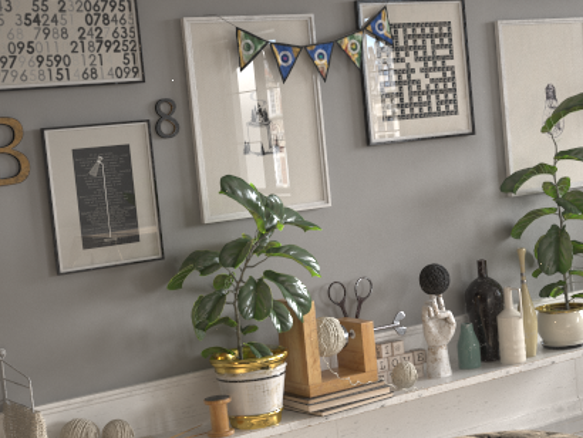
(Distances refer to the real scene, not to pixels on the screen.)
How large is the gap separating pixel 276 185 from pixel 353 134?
17.4 inches

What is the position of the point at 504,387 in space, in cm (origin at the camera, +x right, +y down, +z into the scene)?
(98, 78, 572)

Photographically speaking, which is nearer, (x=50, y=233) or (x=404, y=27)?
(x=50, y=233)

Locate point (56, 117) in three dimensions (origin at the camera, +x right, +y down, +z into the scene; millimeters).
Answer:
(-839, -364, 4617)

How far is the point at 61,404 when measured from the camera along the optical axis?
4618 mm

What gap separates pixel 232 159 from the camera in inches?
195

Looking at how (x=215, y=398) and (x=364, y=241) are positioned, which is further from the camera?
(x=364, y=241)

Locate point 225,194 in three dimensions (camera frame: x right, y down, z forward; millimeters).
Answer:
(-229, -87, 4458)

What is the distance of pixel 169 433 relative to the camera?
483cm

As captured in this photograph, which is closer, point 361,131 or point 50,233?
point 50,233

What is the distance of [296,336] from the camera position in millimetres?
4913

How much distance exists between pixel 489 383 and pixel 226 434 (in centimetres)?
152

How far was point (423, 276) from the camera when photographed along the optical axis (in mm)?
5281

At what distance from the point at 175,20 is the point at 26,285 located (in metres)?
1.14

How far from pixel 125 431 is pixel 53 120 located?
1.15 m

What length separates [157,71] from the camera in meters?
4.82

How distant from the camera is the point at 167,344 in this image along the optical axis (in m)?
4.86

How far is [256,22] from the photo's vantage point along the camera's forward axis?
501cm

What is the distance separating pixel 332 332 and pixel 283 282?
31 cm

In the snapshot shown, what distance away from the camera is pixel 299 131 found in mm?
5117

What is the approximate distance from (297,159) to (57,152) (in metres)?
1.00
